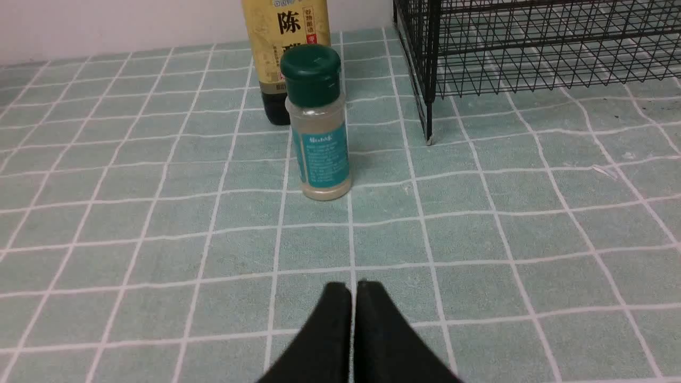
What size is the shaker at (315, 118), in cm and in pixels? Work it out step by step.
Actual size ≈ 10.8 cm
Endpoints: (308, 44), (323, 201)
Size in pixels = √((323 - 308)² + (201 - 44)²) = 158 px
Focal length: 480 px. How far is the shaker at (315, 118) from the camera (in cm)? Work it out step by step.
Depth = focal length × actual size / size in pixels = 480 × 10.8 / 158 = 32.8 cm
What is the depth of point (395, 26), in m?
0.555
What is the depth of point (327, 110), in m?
0.295
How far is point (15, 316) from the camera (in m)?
0.289
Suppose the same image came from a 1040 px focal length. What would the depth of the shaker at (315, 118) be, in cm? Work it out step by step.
Depth = focal length × actual size / size in pixels = 1040 × 10.8 / 158 = 71.1 cm
